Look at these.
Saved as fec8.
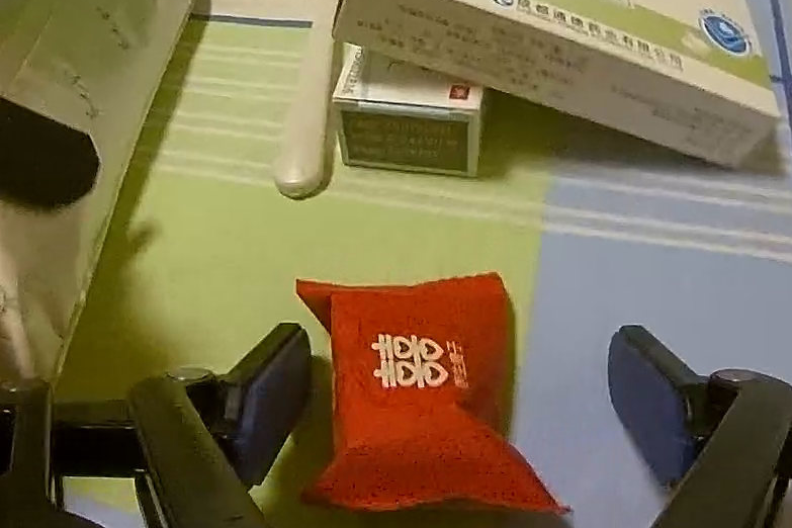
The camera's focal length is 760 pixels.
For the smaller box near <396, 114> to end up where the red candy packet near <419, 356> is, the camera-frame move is 0.9 centimetres to the right, 4.6 centimetres down and 6.5 centimetres back.
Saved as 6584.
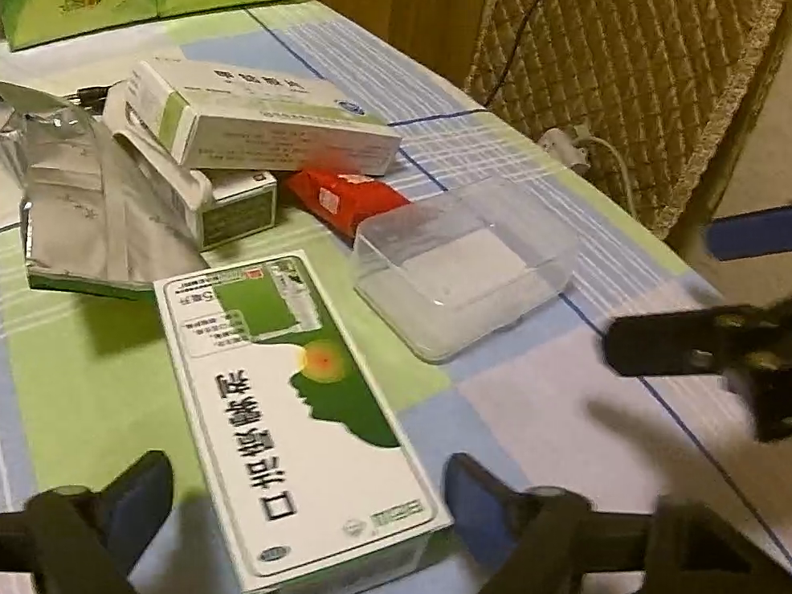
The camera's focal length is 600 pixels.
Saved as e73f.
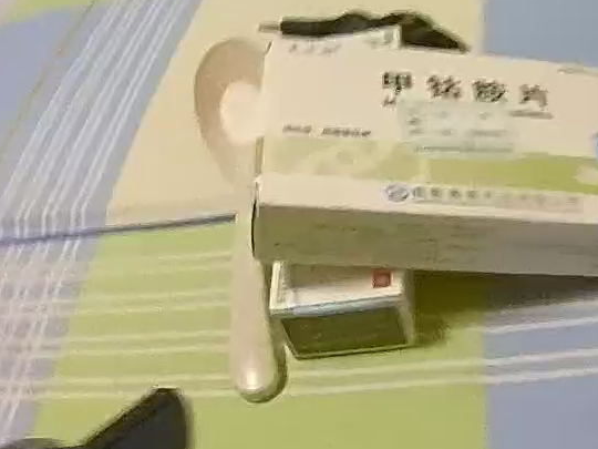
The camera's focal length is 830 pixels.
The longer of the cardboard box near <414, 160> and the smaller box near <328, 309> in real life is the cardboard box.
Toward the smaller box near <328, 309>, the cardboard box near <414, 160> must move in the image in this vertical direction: down.
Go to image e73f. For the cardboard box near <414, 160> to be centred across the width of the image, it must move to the left.
